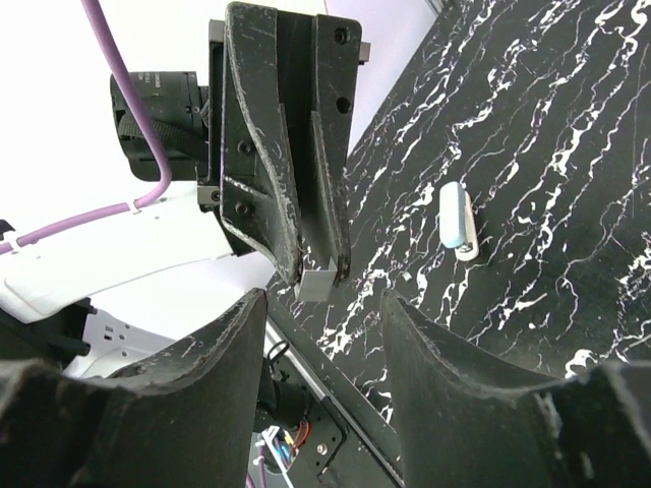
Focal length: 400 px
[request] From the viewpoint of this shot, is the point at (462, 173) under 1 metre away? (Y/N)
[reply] Y
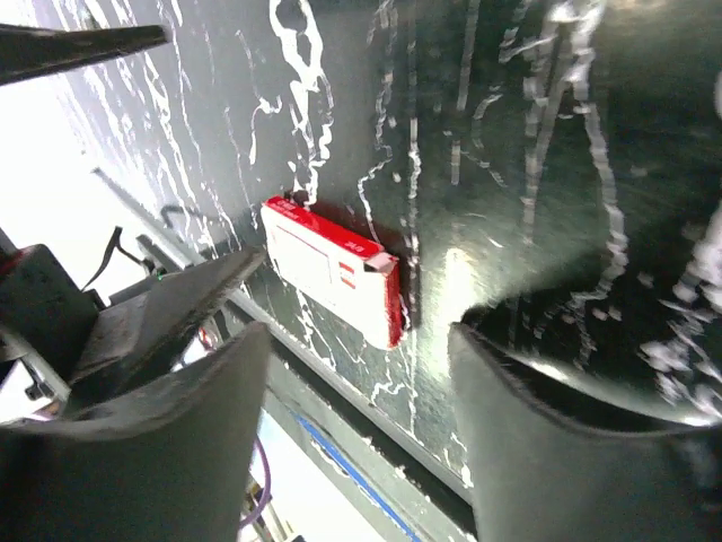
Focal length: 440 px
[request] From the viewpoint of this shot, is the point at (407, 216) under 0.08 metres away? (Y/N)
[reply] N
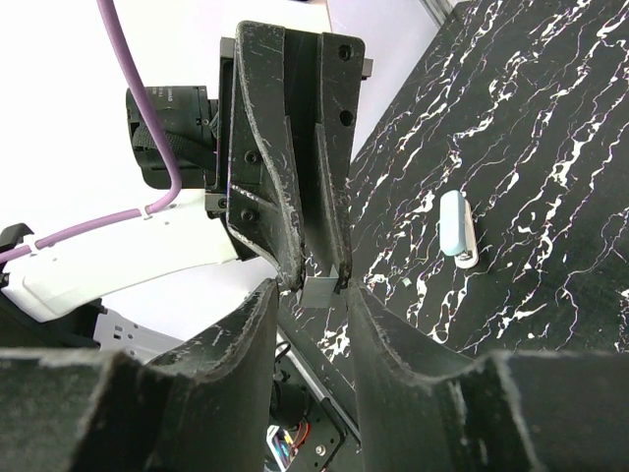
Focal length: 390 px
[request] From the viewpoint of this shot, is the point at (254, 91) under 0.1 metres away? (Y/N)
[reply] N
